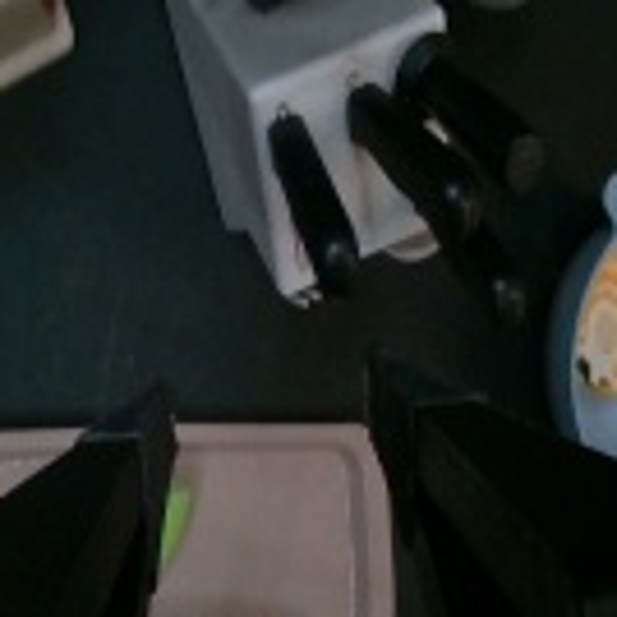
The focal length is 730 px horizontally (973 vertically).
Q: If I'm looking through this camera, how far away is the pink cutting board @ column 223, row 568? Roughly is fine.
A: 37 cm
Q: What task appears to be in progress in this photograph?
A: A kitchen or food preparation task appears to be in progress, although the exact step is not clear.
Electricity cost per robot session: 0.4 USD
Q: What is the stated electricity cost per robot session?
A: The stated electricity cost per robot session is 0.4 USD.
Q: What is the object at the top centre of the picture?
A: A pale block holding black-handled knives
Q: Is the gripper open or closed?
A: The gripper is open.
